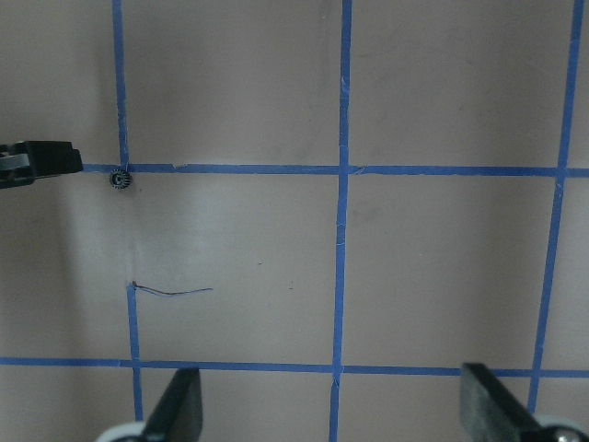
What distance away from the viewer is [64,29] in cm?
45.1

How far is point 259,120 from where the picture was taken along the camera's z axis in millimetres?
463

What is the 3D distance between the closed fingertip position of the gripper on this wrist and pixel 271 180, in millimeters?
333

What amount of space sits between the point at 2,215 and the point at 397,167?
17.81 inches

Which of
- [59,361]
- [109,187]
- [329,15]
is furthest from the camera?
[59,361]

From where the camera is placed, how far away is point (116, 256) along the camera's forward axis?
49.4 centimetres

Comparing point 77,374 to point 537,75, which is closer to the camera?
point 537,75

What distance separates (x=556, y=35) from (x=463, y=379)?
1.442 ft

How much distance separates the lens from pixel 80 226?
489 mm

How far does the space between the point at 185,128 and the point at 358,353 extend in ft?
1.070

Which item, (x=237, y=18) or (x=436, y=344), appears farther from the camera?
(x=436, y=344)

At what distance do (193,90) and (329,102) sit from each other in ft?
0.478

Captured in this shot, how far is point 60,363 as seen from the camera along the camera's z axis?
1.701ft

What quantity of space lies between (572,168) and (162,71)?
0.455m

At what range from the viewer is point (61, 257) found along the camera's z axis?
496mm

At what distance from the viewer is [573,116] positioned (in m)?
0.453

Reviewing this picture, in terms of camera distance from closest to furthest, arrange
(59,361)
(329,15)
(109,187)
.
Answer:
1. (329,15)
2. (109,187)
3. (59,361)

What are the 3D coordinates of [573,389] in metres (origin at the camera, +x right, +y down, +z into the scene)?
(0.334, 0.202, 0.510)

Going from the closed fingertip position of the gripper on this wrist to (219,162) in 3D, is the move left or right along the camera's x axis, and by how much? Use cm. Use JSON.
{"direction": "left", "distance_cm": 9.6}

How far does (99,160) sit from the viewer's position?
0.475 meters

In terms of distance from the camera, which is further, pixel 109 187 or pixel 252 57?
pixel 109 187

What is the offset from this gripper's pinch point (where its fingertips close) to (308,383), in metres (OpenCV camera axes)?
(0.004, 0.138, 0.357)

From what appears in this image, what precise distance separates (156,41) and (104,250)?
0.239 m

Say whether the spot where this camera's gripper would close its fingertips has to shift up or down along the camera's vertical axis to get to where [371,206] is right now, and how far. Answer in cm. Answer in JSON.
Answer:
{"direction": "up", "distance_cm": 7.5}

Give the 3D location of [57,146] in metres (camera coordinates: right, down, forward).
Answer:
(-0.199, -0.063, 0.357)

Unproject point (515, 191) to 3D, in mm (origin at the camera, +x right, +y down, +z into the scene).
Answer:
(242, -33, 469)

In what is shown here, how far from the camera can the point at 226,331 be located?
0.508 metres
